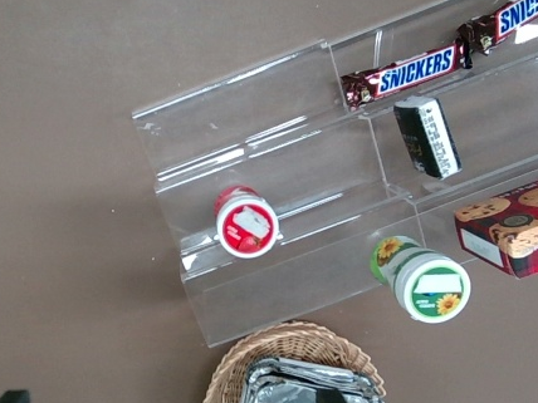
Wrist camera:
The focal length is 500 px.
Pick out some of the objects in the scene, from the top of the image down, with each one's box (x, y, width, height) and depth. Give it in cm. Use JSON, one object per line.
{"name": "chocolate bar", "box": [341, 39, 124, 70], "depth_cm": 50.2}
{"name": "small black box", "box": [393, 97, 68, 81], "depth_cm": 43.5}
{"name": "white round container", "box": [215, 186, 64, 73], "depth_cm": 41.0}
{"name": "white round container", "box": [371, 236, 99, 88], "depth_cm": 36.6}

